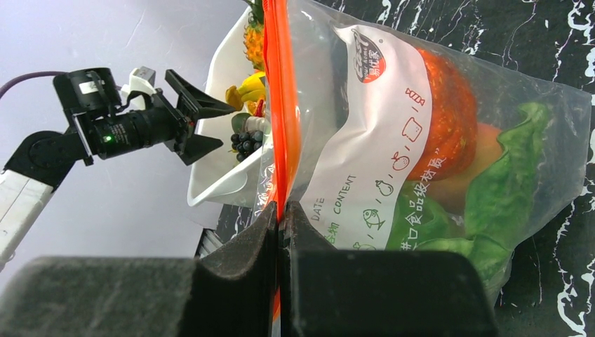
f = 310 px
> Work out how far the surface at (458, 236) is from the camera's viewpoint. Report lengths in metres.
Looks like 0.178 m.
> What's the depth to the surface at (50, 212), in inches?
25.7 in.
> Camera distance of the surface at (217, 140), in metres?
About 0.583 m.
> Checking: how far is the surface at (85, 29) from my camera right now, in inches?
25.1 in.
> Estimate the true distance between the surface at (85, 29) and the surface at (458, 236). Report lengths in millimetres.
The distance is about 789 mm.
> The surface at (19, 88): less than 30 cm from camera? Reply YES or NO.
NO
